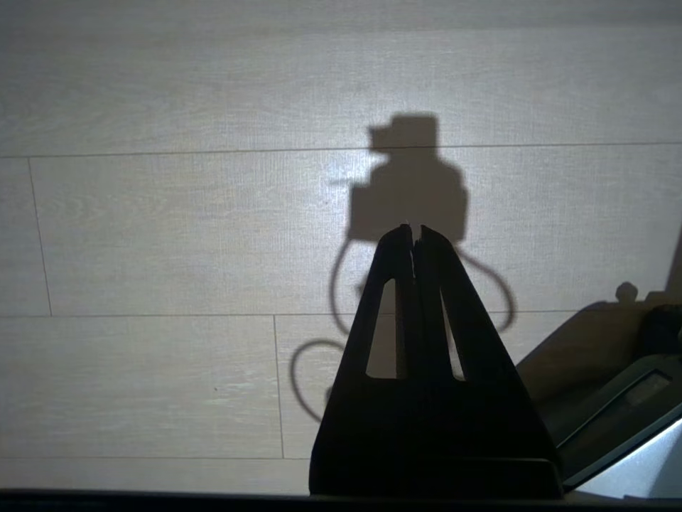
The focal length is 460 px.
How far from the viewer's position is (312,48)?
519 millimetres

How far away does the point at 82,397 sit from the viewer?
0.625 metres

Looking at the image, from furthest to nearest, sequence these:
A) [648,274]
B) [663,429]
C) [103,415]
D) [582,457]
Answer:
1. [103,415]
2. [648,274]
3. [582,457]
4. [663,429]

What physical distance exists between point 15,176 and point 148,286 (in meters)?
0.206

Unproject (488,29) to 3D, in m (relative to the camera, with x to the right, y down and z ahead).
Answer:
(0.163, -0.249, 0.497)

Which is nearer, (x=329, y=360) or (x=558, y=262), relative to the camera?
(x=558, y=262)

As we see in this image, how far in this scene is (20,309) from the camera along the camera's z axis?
61.2cm

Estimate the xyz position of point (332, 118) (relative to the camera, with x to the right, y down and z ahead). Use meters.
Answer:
(-0.009, -0.157, 0.530)

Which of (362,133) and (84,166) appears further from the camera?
(84,166)

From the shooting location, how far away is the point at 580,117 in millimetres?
503

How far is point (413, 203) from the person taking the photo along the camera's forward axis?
21.16 inches

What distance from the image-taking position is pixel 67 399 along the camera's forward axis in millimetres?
629

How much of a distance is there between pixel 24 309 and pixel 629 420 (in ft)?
2.255

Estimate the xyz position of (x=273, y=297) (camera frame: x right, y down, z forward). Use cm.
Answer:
(-8.1, 5.1, 57.2)

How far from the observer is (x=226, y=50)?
0.529 metres

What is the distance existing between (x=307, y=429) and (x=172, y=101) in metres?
0.435

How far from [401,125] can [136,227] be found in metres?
0.341

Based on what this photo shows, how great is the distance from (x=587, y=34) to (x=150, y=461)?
29.84 inches

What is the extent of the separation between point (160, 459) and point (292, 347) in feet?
0.810

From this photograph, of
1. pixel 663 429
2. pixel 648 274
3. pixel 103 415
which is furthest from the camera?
pixel 103 415

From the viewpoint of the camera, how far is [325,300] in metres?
0.566

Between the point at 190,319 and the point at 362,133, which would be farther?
the point at 190,319

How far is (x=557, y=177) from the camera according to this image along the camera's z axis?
0.516 meters
